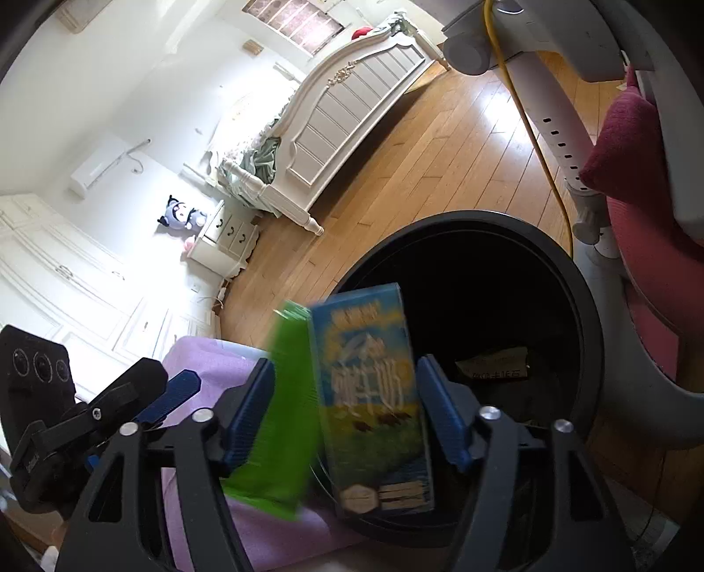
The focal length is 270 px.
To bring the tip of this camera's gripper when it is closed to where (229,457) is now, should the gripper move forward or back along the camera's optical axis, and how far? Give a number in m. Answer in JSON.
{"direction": "back", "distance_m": 0.069}

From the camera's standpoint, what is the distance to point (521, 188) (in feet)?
2.173

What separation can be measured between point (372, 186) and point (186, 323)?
1.696 m

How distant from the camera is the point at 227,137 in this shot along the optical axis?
2.713m

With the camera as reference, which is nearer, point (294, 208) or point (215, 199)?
point (294, 208)

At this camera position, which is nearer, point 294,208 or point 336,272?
point 336,272

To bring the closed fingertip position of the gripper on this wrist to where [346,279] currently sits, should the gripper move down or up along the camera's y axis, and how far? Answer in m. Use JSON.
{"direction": "up", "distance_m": 0.052}

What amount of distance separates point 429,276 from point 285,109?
4.825ft

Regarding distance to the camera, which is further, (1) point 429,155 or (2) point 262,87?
(2) point 262,87

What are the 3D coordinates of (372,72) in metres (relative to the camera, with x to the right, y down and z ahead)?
(0.181, -1.486, 1.363)

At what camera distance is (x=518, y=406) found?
11.68 inches

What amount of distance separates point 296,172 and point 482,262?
1416 millimetres

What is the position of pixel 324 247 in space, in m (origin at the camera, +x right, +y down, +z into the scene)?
(-0.109, -0.251, 1.448)

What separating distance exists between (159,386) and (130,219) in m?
3.069

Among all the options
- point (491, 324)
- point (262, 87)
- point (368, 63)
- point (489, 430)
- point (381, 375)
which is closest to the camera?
point (489, 430)

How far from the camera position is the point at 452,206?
0.866 metres

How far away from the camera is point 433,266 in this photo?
27.1cm

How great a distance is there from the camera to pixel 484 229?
7.74 inches

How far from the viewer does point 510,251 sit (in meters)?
0.189

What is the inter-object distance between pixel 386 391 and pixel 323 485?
0.451ft

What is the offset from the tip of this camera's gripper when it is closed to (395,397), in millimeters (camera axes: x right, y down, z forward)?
(21, 9, -17)

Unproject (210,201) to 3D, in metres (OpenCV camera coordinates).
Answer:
(-1.653, -1.137, 2.911)

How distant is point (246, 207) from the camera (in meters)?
2.844

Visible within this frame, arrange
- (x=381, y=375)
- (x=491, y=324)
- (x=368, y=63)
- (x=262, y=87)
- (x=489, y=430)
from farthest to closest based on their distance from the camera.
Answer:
(x=262, y=87), (x=368, y=63), (x=491, y=324), (x=381, y=375), (x=489, y=430)

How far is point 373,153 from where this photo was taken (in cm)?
163.9

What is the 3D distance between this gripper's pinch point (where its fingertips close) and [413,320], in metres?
0.221

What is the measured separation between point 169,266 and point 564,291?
2.954 metres
